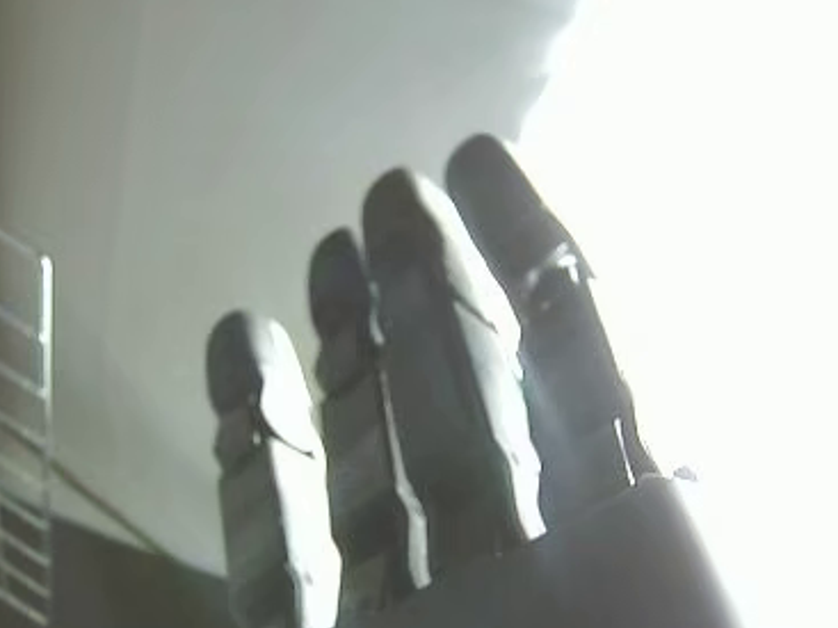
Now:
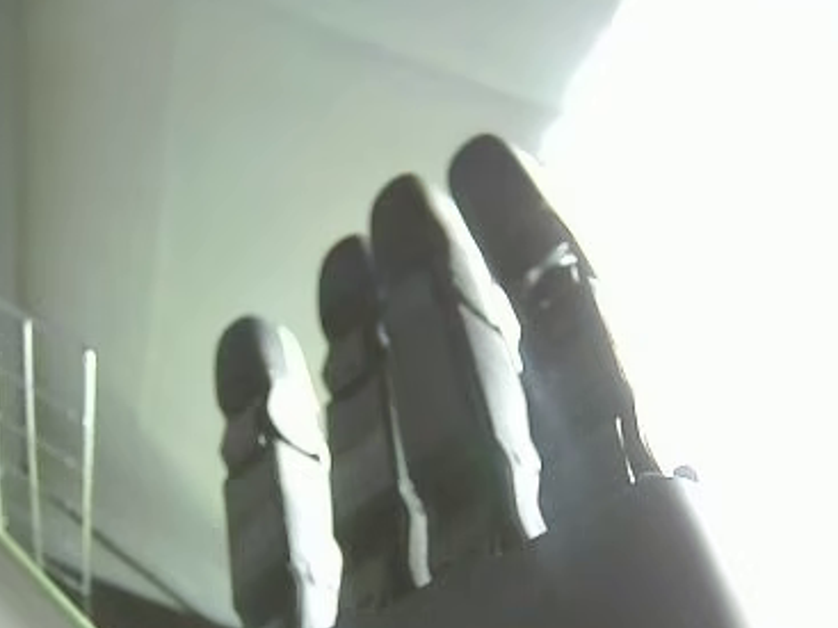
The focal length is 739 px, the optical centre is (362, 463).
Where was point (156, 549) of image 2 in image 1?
[121, 483]
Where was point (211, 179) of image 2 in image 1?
[185, 79]
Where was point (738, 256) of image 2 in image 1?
[748, 189]
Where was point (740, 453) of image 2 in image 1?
[732, 398]
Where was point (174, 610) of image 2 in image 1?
[141, 551]
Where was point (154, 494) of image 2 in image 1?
[119, 425]
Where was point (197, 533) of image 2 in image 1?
[165, 467]
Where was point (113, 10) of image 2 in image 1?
out of view
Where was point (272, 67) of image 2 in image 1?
out of view
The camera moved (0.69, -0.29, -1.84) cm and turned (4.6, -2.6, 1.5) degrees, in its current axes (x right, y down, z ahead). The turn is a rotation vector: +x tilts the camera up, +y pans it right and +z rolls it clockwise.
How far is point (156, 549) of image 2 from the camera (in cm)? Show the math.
Match in image 1: (121, 483)
Lens distortion: small
With the camera's turn undone = (121, 483) rotated by (-4.6, 2.6, -1.5) degrees = (158, 548)
Parallax in x = 158 − 156 = 2 px, too small to triangulate
Estimated depth ≈ 51.3 cm
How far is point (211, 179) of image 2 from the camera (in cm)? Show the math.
Match in image 1: (185, 79)
Lens distortion: small
With the camera's turn undone = (185, 79) rotated by (-4.6, 2.6, -1.5) degrees = (217, 159)
Parallax in y = 159 − 179 = -20 px
Pixels from centre = 159 − 463 = -304 px
Depth = (focal length × move down − pixels from centre × move ahead) ÷ parallax = (739 × (-0.29) − (-304) × (-1.84)) ÷ (-20) = (-214.31 − 559.36) ÷ (-20) = -773.67 ÷ (-20) = 38.7 cm
